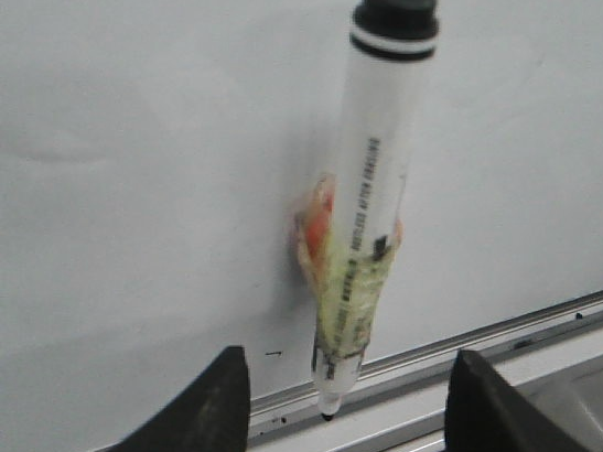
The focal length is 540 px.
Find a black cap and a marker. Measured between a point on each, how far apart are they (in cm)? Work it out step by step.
Black cap: pixel (395, 13), depth ≈ 9.3 cm
Marker: pixel (351, 228), depth ≈ 12.3 cm
Gap across the image ≈ 3.7 cm
Depth gap = 12.3 - 9.3 = 3.0 cm
Straight-line distance = √(gap across the image² + depth gap²) = √(3.7² + 3.0²) = 4.8 cm
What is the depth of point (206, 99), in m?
0.114
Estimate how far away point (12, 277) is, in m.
0.126
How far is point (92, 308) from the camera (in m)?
0.141
